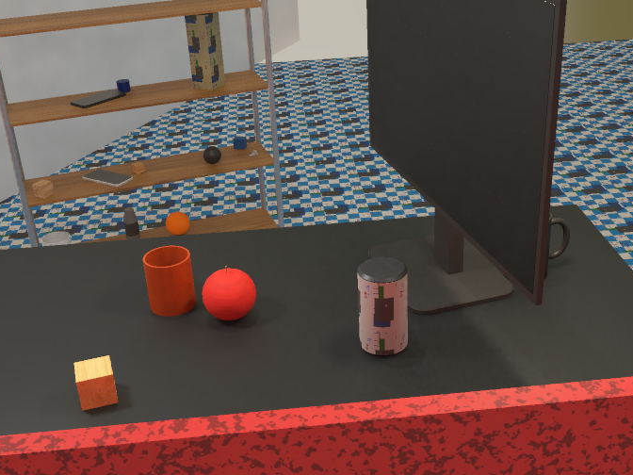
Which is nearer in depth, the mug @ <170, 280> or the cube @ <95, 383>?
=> cube
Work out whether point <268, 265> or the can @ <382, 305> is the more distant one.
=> point <268, 265>
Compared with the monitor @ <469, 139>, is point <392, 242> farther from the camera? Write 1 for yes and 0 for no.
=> 1
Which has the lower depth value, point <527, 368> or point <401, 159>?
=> point <527, 368>
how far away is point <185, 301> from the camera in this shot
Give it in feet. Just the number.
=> 4.1
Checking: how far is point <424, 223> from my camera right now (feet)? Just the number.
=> 4.9
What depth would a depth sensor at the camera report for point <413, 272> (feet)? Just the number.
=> 4.3
